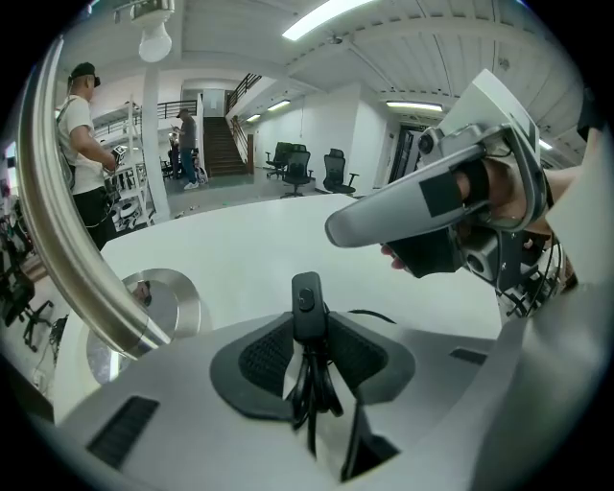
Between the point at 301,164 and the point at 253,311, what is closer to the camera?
the point at 253,311

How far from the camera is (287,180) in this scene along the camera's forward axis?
260.8 centimetres

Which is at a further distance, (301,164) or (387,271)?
(301,164)

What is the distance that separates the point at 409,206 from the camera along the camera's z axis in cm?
6.5

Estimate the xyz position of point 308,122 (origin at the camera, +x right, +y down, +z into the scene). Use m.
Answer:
(0.002, -3.221, 3.153)

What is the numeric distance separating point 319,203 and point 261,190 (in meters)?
2.933

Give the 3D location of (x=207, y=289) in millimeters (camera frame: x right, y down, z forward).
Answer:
(-122, 55, 151)

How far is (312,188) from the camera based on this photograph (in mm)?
3702

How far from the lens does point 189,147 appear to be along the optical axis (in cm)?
203.4

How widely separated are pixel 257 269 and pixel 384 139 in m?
4.775

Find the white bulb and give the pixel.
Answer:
(153, 39)

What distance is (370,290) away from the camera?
18.2 cm

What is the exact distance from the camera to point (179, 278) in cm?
11.9

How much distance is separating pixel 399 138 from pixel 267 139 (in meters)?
4.556

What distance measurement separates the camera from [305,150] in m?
2.690

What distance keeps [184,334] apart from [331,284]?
0.544 feet

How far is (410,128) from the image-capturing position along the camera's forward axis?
3.337 meters
